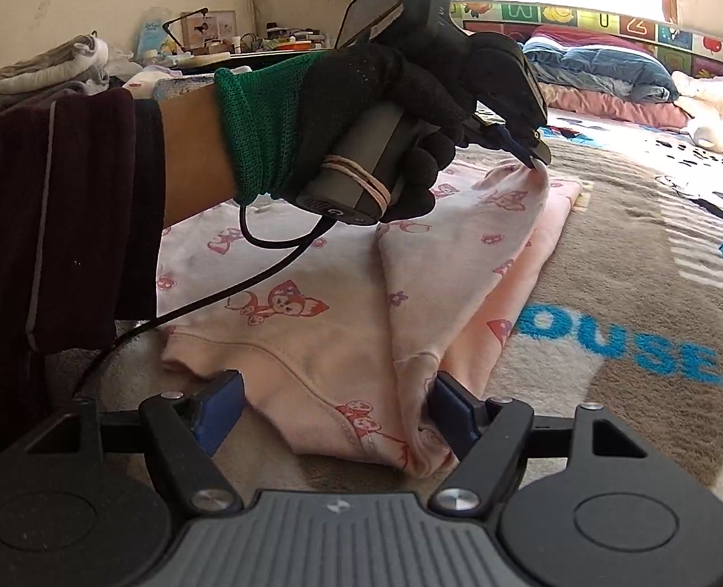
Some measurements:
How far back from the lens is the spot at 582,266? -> about 239 millimetres
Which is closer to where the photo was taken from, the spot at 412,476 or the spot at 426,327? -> the spot at 412,476
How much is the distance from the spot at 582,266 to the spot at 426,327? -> about 135 millimetres
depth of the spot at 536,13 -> about 1310 millimetres
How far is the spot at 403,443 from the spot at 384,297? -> about 90 millimetres
